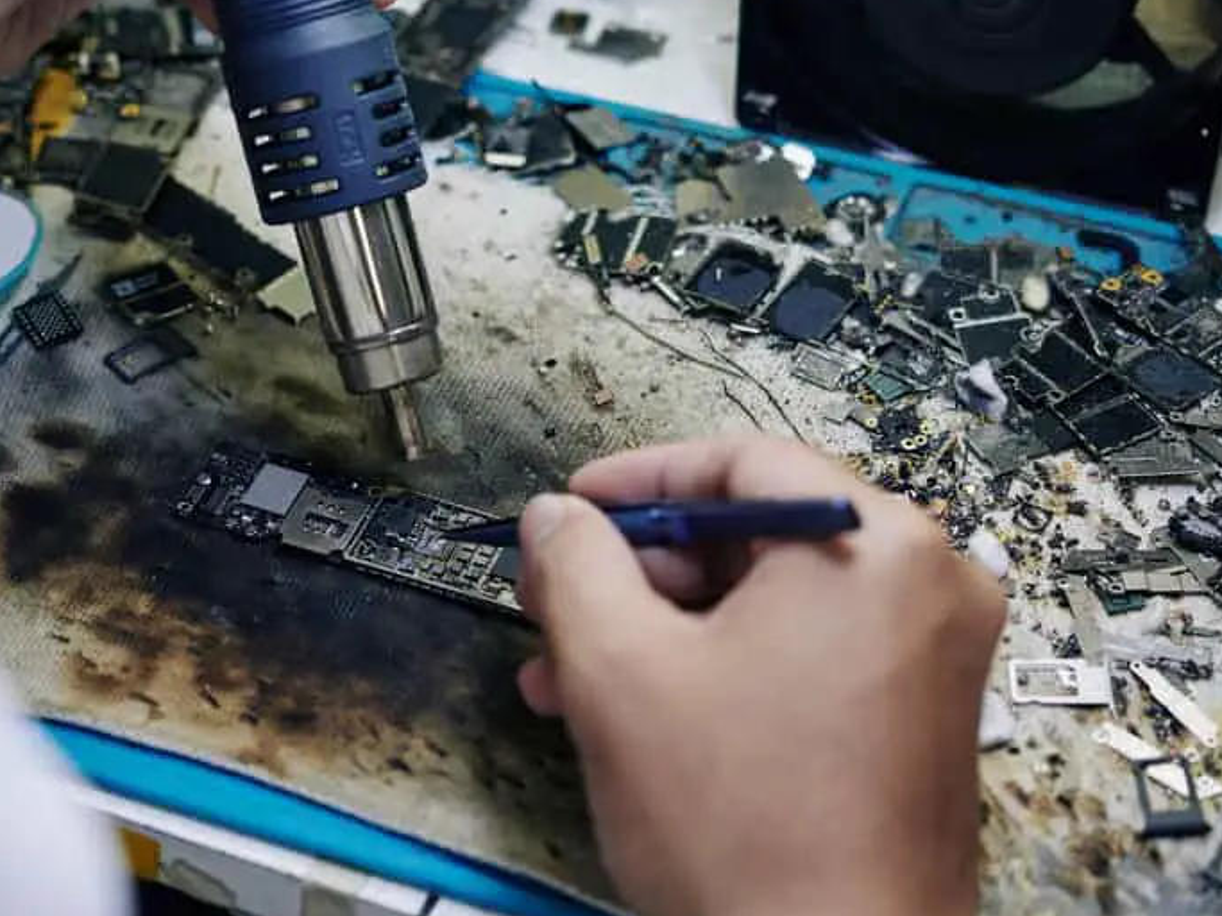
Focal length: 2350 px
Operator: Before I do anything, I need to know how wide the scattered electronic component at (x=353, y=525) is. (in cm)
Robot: approx. 2.2cm
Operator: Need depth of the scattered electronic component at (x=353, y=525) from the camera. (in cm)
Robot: approx. 63.6cm
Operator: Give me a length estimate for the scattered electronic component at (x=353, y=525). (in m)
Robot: approx. 0.092m
